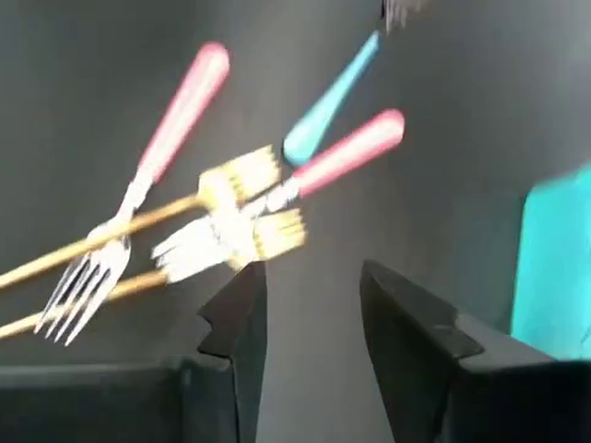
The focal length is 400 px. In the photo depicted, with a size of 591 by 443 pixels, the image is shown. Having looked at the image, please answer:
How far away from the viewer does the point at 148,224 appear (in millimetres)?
238

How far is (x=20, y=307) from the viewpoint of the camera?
8.40 inches

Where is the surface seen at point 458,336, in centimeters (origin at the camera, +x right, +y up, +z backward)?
(2.6, -1.8, -6.5)

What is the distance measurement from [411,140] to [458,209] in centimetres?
6.4

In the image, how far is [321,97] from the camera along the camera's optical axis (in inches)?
11.19

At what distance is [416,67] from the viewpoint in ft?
1.03

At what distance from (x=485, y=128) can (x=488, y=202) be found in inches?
2.35

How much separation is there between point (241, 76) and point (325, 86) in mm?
60

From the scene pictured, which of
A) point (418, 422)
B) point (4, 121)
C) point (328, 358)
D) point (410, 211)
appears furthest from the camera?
point (410, 211)

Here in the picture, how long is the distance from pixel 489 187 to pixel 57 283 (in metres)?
0.31

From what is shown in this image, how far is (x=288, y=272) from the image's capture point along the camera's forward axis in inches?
10.44

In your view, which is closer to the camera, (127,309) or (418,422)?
(418,422)

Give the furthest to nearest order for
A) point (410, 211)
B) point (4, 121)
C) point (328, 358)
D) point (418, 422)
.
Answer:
1. point (410, 211)
2. point (328, 358)
3. point (4, 121)
4. point (418, 422)

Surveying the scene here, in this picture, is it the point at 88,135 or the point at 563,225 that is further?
the point at 563,225

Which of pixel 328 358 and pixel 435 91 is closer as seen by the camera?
pixel 328 358

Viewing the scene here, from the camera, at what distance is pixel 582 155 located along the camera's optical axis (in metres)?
0.36

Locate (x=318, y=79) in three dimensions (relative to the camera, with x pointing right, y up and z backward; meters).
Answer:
(0.016, 0.100, -0.285)

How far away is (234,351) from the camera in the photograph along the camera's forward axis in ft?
0.20

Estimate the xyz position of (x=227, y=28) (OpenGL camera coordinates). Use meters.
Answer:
(-0.046, 0.130, -0.268)

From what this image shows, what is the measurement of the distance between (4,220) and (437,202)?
28.6 centimetres

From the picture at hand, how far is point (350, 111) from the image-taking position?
291 mm

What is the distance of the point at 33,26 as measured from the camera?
0.756 feet

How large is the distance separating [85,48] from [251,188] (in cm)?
13.3
